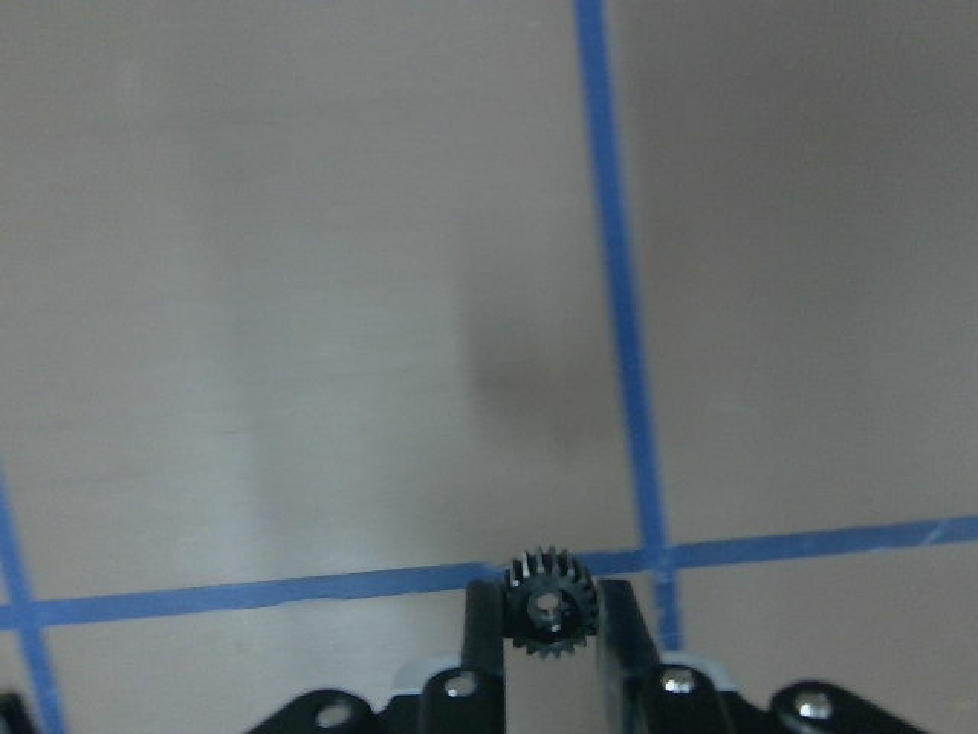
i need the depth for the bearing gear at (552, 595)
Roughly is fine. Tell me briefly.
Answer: Somewhere near 16 cm.
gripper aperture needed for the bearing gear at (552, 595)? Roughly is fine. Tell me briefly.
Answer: Looks like 2 cm.
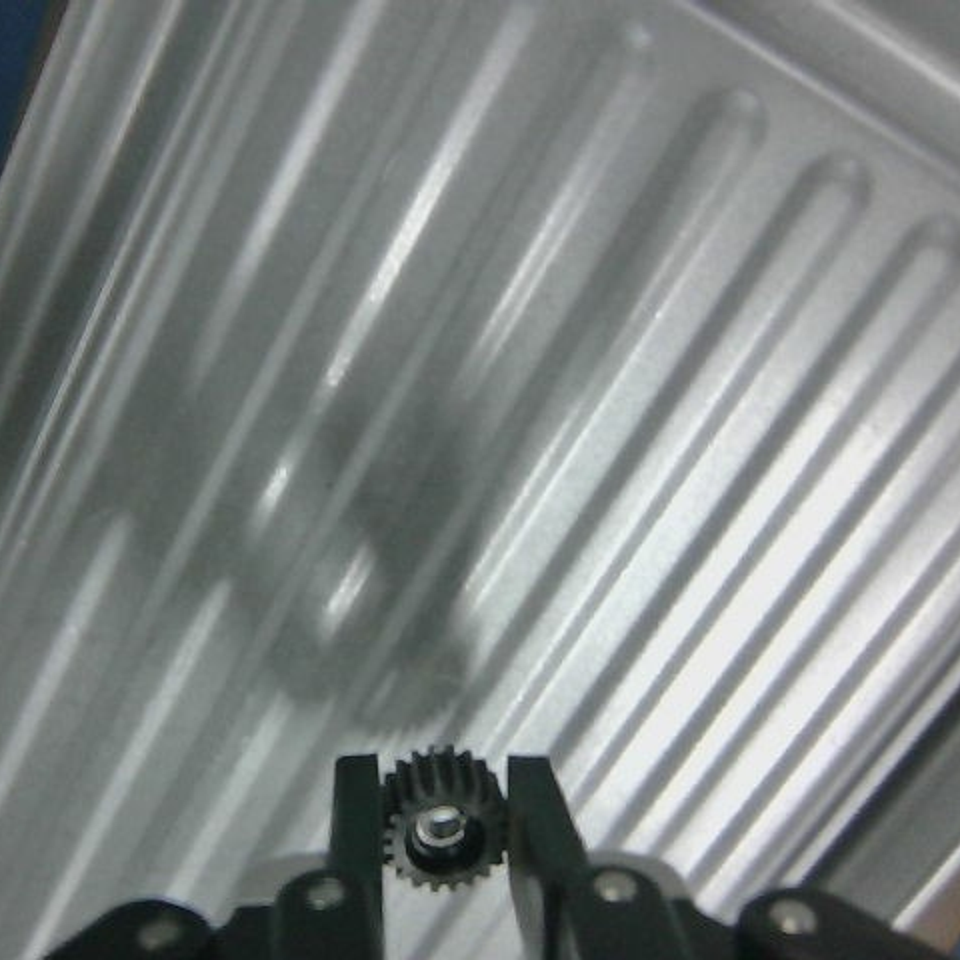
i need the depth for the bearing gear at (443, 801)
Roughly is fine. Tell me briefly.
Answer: Somewhere near 14 cm.
